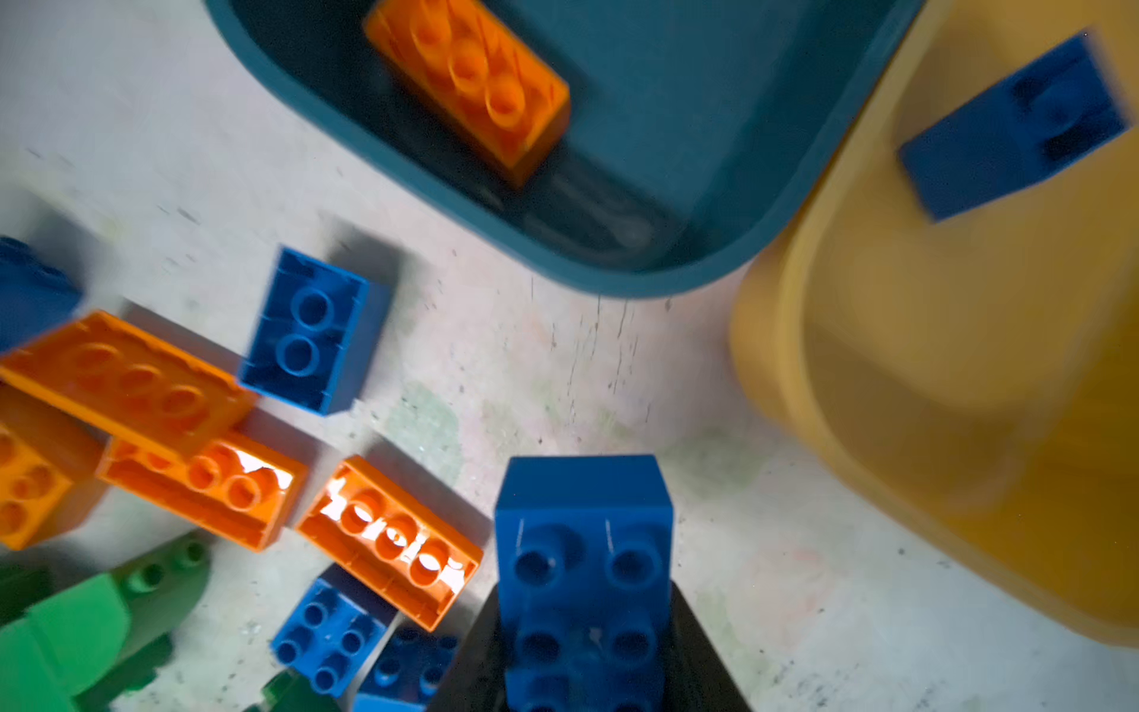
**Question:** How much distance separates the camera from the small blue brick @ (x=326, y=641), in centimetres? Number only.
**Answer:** 14.8

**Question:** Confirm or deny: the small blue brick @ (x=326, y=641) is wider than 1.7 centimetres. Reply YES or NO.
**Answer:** YES

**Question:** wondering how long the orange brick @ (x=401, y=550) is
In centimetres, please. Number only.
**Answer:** 6.5

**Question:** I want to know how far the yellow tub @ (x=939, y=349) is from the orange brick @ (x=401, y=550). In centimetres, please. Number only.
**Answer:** 23.2

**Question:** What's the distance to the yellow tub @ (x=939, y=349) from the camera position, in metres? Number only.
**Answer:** 0.166

